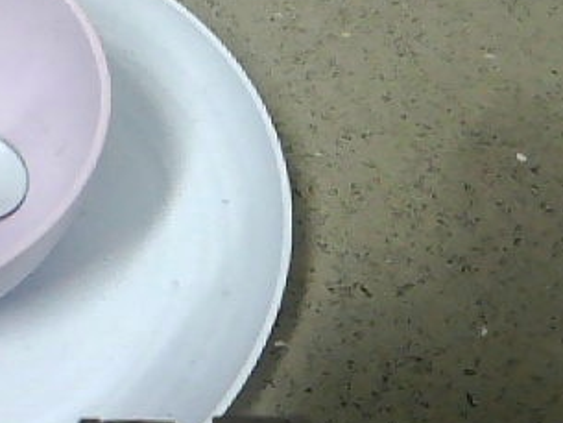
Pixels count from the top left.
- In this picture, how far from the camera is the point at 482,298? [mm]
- 306 mm
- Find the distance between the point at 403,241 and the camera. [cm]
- 31.2 cm
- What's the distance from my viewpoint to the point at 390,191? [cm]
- 32.3 cm
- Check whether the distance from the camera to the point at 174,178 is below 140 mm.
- No
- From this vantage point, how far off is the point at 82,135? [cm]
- 25.2 cm
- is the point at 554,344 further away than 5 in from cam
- Yes
